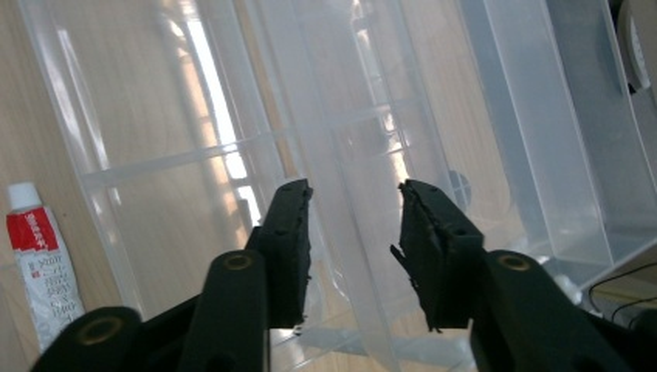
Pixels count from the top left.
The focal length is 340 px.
Looking through the camera, the surface at (439,96) is about 14 inches away.
Looking at the surface at (165,58) and the surface at (375,219), the one further back is the surface at (375,219).
The camera is separated from the surface at (127,296) by 10 inches.
Of the surface at (123,251) and the surface at (239,256), the one in front from the camera's view is the surface at (239,256).
The range from the camera to the surface at (282,172) is 12 inches.
